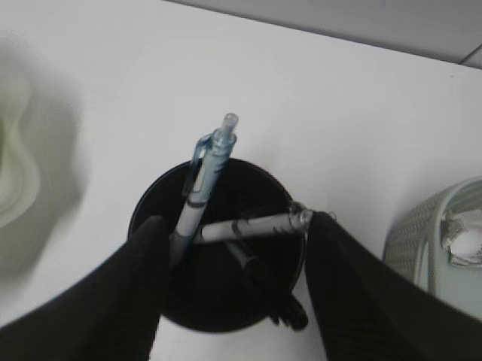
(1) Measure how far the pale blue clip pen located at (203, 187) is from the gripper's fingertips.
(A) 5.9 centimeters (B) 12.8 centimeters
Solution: A
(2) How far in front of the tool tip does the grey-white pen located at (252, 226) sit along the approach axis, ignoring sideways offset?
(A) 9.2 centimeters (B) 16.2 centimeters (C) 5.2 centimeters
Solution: C
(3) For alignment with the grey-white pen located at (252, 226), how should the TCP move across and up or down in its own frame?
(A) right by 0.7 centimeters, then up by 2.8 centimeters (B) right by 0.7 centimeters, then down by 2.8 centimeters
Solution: B
